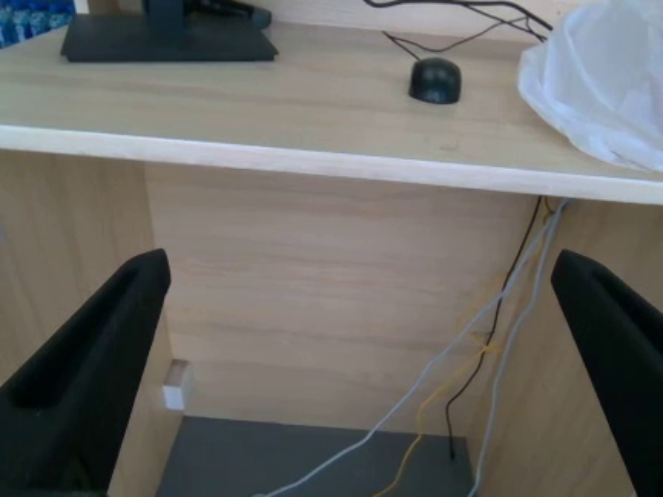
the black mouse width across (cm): 5
